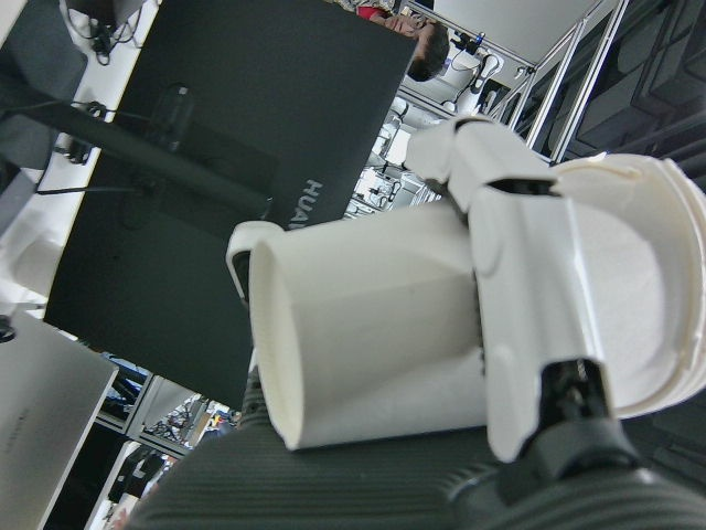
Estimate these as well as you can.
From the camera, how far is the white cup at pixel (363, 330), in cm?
10.2 centimetres
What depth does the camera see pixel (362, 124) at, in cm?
63.5 centimetres
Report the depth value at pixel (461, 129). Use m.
0.114 metres
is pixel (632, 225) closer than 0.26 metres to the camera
Yes
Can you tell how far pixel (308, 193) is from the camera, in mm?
638 millimetres
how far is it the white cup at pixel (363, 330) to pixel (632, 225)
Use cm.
7.2 centimetres
